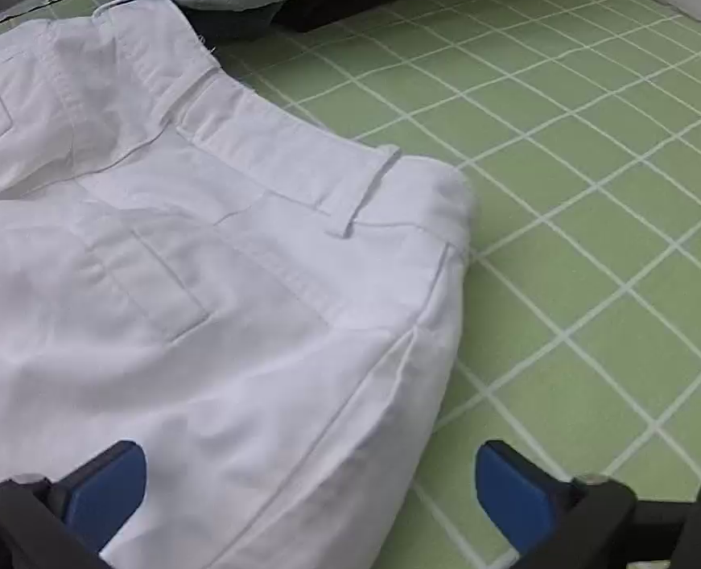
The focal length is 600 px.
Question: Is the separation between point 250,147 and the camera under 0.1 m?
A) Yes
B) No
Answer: B

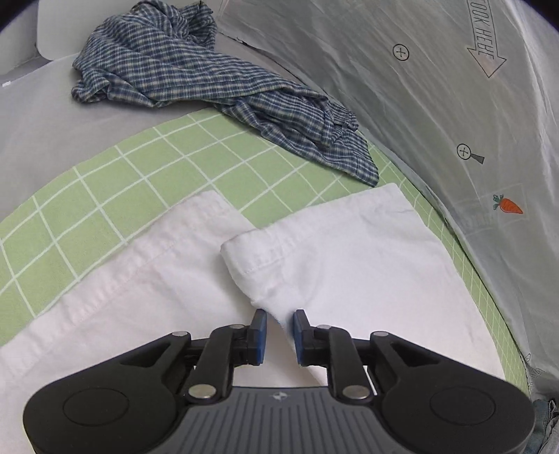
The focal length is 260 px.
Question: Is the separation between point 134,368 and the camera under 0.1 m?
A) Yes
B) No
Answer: A

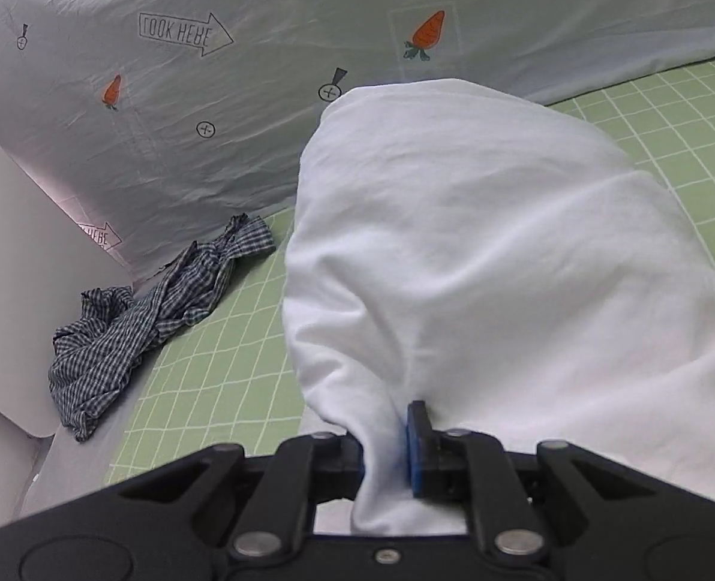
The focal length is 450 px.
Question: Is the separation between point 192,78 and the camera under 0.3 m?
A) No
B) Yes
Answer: A

